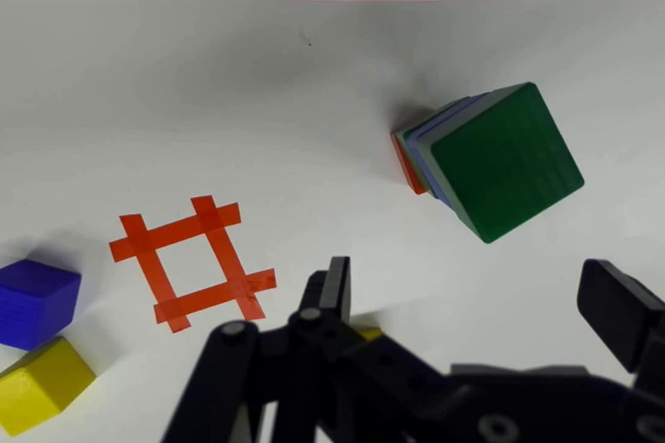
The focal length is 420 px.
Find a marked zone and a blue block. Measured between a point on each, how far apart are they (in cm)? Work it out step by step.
Marked zone: at (178, 231), depth: about 37.2 cm
Blue block: at (32, 305), depth: about 32.7 cm
Difference in the image plane: about 10.8 cm
Depth difference = 37.2 - 32.7 = 4.5 cm
Distance = sqrt(difference in the image plane^2 + depth difference^2) = sqrt(10.8^2 + 4.5^2) = 11.7 cm
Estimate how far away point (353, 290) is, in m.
0.395
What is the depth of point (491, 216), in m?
0.177
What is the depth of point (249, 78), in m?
0.348
